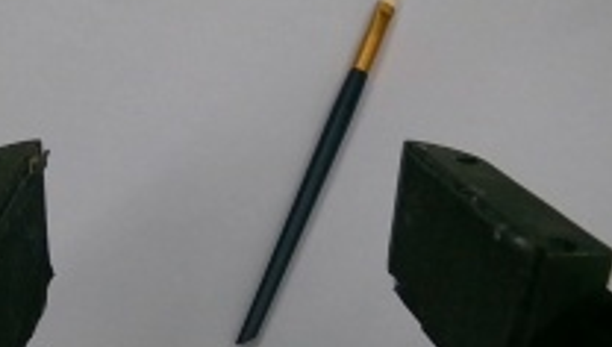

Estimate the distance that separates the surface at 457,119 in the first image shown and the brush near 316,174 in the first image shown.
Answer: 5.8 cm
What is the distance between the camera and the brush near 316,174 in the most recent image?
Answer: 22.5 cm
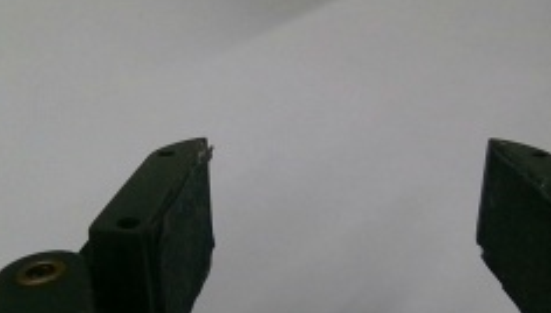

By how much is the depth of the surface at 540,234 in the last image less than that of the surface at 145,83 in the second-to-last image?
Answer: 16.2 cm
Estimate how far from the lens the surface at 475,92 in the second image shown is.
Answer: 21.1 cm
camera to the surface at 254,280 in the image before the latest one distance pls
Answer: 20.9 cm
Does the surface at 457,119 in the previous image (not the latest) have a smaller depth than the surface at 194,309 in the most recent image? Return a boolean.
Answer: False
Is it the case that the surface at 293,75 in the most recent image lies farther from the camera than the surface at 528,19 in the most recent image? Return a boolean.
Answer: False
